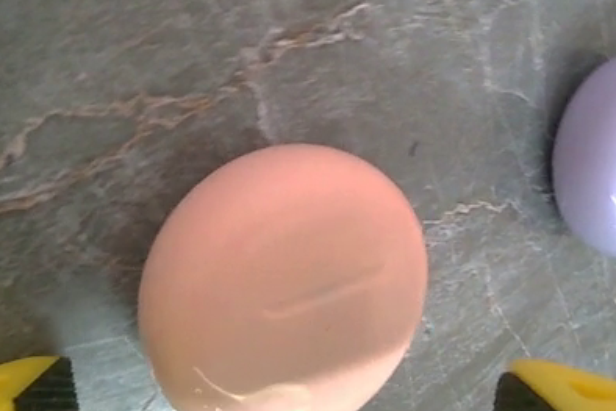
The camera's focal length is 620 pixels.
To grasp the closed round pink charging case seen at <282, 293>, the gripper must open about 4.9 cm.
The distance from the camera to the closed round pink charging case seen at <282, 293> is 9.1 cm.
